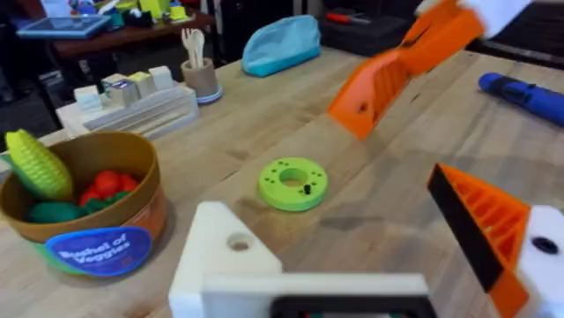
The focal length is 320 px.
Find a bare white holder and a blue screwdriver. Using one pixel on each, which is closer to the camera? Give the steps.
Bare white holder: at (224, 256), depth ≈ 10.0 cm
Blue screwdriver: at (524, 93), depth ≈ 56.7 cm
Comparison: 10.0 < 56.7
Closer to the camera: bare white holder
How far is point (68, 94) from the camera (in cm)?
254.1
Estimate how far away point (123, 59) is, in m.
2.986
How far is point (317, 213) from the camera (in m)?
0.391
